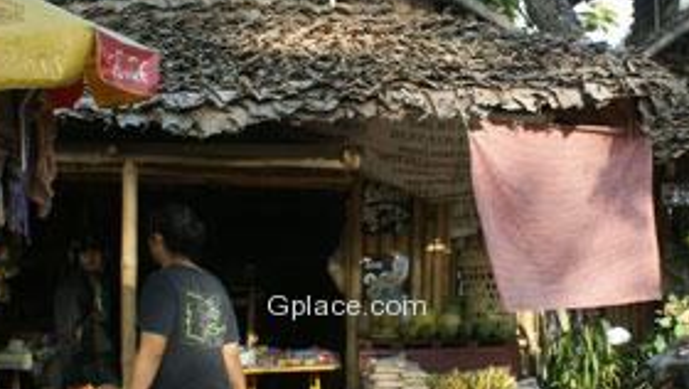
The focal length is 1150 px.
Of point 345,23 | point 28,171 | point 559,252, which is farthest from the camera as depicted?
point 345,23

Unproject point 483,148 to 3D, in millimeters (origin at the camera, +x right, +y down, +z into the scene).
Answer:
(929, -304, 7593)

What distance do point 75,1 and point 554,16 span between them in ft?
21.0

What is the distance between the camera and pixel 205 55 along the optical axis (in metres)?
8.12

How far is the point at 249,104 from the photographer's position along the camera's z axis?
7.14m

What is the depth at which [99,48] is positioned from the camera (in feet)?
16.5

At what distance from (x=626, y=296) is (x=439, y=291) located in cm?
163

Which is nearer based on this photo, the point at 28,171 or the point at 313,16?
the point at 28,171

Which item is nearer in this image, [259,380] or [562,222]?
[562,222]

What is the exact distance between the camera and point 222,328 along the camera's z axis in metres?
5.00

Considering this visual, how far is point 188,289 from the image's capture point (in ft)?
16.1

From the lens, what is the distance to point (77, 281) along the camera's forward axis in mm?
9228

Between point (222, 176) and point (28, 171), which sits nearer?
point (28, 171)

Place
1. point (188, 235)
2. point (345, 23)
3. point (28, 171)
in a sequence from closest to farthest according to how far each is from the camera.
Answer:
1. point (188, 235)
2. point (28, 171)
3. point (345, 23)

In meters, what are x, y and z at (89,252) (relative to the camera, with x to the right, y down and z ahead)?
(-2.01, 0.45, 9.28)

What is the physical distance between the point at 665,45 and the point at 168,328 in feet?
28.7

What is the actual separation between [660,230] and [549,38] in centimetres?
294

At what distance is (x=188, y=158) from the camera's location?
8.00 meters

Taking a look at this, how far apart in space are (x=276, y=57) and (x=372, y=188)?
1377 mm

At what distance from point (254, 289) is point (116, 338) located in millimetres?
1272

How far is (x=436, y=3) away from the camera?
387 inches

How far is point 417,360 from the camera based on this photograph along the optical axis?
8366 mm

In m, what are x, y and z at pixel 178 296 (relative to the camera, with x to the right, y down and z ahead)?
(-0.69, 0.43, 4.86)
